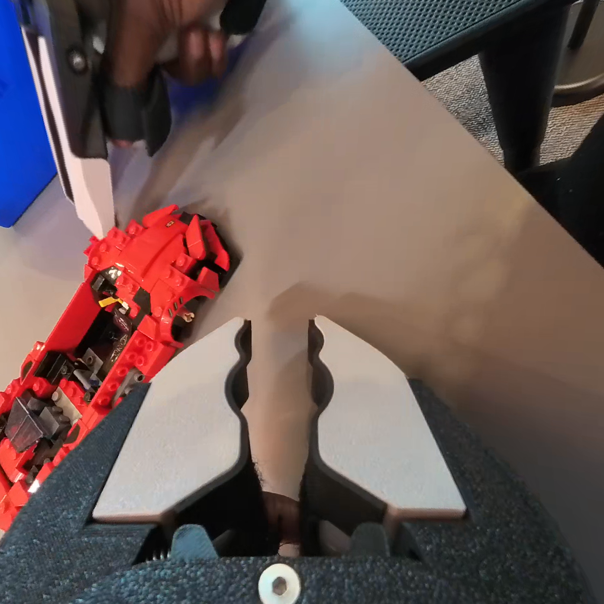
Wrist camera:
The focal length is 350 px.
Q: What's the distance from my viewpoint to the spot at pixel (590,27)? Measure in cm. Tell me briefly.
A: 87.0 cm, roughly.
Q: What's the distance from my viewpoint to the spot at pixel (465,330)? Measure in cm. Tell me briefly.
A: 13.0 cm, roughly.
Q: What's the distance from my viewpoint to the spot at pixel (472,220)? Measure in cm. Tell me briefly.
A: 14.2 cm, roughly.
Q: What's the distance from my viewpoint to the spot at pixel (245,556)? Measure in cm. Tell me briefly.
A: 12.3 cm, roughly.
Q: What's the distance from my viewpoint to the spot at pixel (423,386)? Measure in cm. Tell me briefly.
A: 9.1 cm, roughly.
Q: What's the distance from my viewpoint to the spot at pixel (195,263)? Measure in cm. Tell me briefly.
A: 16.3 cm, roughly.
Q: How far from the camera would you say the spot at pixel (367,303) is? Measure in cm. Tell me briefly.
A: Around 14.6 cm.
